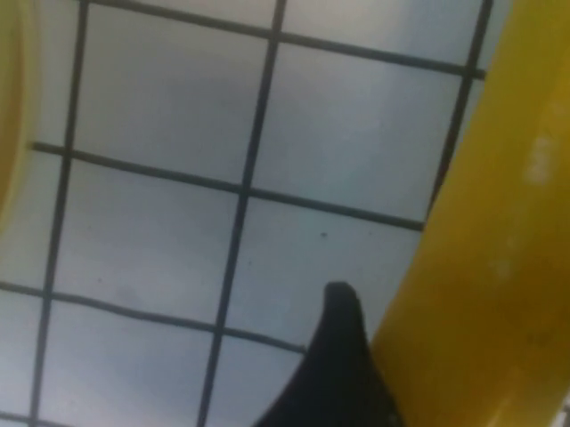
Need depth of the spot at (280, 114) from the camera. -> Roughly 150mm.
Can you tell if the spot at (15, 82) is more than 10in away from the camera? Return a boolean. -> False
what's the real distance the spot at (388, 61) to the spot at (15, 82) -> I get 104mm.
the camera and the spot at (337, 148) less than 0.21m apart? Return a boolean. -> True
